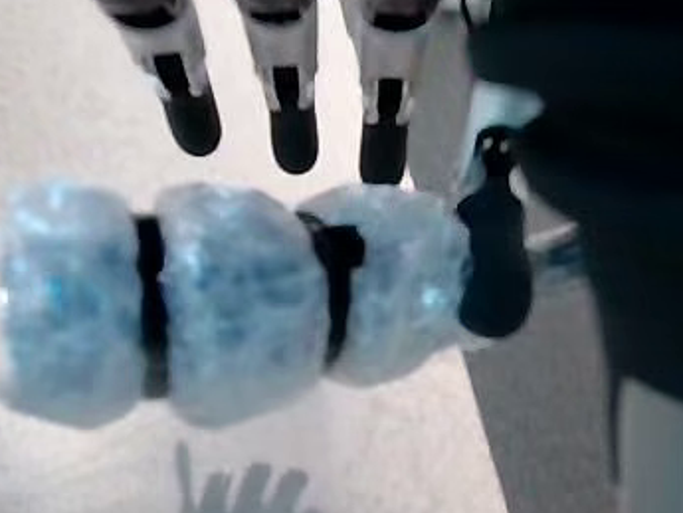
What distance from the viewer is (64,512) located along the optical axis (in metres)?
0.342

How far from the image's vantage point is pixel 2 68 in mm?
465

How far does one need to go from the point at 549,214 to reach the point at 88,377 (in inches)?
4.10

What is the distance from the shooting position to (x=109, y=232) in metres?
0.105

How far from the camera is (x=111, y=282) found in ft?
0.334

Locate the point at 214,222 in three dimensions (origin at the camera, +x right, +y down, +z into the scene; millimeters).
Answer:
(-18, -5, 94)

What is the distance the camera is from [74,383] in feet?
0.333

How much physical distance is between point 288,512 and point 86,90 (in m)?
0.326

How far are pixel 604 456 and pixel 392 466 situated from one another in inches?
6.81

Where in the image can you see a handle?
[216,302]

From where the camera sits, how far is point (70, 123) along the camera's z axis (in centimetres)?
46.0

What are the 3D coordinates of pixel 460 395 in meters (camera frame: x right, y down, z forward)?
(0.087, 0.100, 0.440)

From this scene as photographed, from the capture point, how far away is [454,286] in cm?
12.0

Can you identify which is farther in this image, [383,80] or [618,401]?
[383,80]

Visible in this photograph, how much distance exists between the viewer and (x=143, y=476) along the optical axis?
14.19 inches

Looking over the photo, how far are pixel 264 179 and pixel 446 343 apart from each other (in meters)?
0.364

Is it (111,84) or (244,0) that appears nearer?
(244,0)

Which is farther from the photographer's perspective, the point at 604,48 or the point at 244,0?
the point at 244,0
